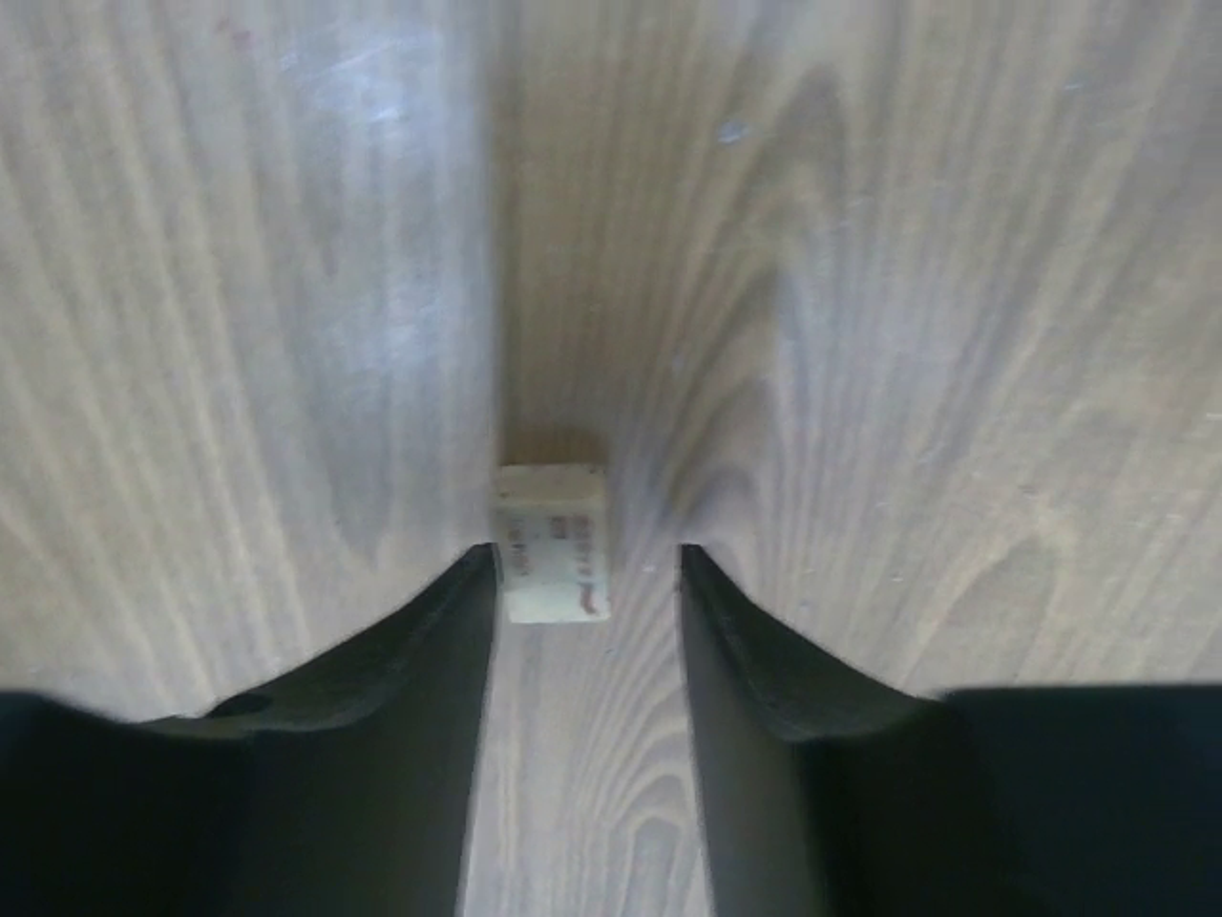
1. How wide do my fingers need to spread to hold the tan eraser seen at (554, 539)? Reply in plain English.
That'd be about 21 millimeters.
